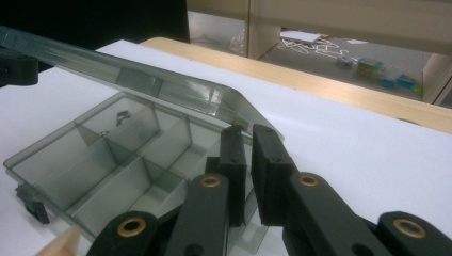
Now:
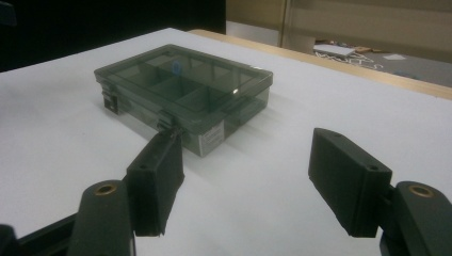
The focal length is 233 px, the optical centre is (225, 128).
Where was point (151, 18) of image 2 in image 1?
[99, 18]
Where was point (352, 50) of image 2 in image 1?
[318, 36]
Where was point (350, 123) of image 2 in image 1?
[384, 202]
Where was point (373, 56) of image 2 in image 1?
[338, 40]
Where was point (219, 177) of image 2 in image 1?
out of view
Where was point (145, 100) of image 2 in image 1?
[84, 229]
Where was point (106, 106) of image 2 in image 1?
[25, 208]
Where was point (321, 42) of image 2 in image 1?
[287, 28]
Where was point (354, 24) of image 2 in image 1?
[321, 12]
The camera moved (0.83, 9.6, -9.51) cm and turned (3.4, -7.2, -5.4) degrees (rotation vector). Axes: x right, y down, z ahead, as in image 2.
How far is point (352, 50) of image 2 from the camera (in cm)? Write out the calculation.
In image 1: (318, 36)
Lens distortion: small
Without the rotation = (318, 36) rotated by (-3.4, 7.2, 5.4) degrees = (360, 57)
Shift in x = 360 - 352 = 8 px, too small to triangulate
Depth ≈ 220.2 cm
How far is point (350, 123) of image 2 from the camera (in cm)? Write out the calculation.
In image 1: (384, 202)
Lens distortion: small
Without the rotation = (384, 202) rotated by (-3.4, 7.2, 5.4) degrees = (426, 244)
Shift in y = 244 - 123 = 121 px
Pixels from centre = 244 - 128 = 116 px
Depth = (focal length × move down - pixels from centre × move ahead) / shift = (233 × 9.6 - 116 × (-9.51)) / 121 = (2236.8 - (-1103.16)) / 121 = 3339.96 / 121 = 27.6 cm
